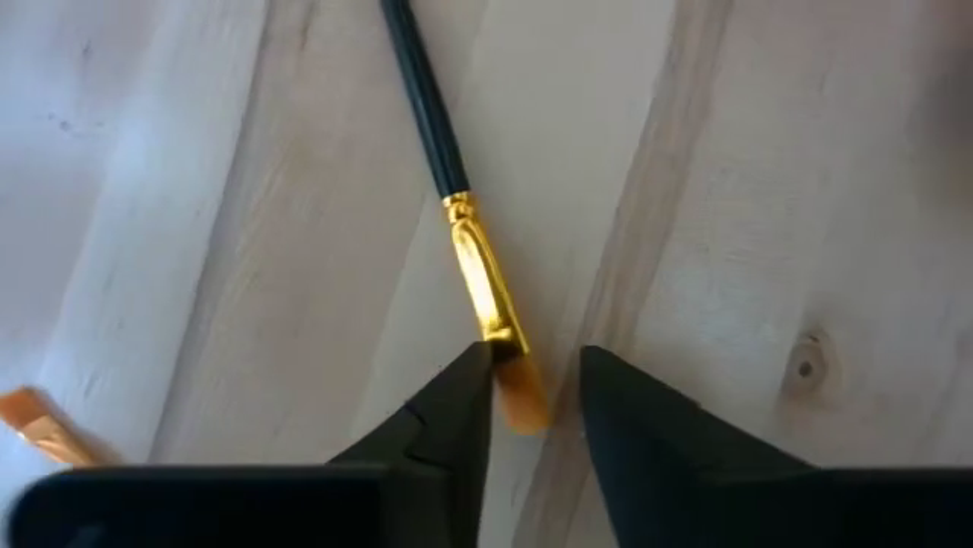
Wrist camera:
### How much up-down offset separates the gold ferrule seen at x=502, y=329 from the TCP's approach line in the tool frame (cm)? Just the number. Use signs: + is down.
-1.0

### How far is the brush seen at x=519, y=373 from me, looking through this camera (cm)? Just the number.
10.5

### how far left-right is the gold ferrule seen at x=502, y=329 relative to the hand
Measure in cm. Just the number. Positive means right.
-0.8

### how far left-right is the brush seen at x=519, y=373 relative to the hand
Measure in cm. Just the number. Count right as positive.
-0.4

